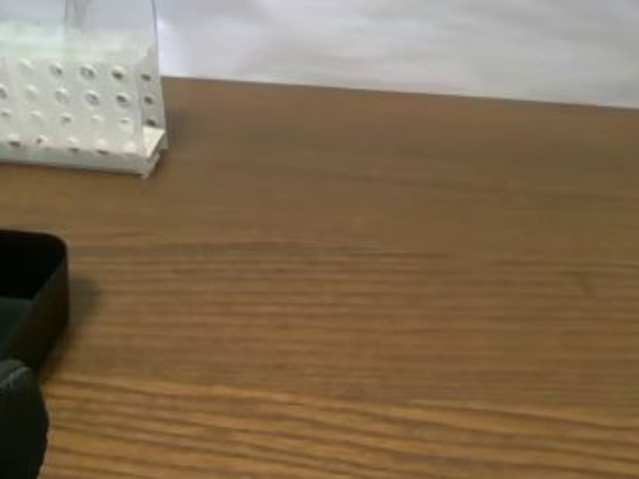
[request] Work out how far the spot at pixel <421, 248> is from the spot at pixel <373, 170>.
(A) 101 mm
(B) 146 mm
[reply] A
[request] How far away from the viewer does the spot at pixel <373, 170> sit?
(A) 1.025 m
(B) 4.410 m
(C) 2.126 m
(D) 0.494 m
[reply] D
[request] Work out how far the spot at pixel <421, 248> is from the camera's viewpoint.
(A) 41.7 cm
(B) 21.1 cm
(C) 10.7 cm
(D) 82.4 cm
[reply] A
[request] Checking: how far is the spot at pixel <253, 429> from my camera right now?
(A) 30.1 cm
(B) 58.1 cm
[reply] A
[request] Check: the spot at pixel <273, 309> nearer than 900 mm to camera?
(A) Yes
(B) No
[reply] A
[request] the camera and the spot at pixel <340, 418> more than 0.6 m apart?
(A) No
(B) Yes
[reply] A
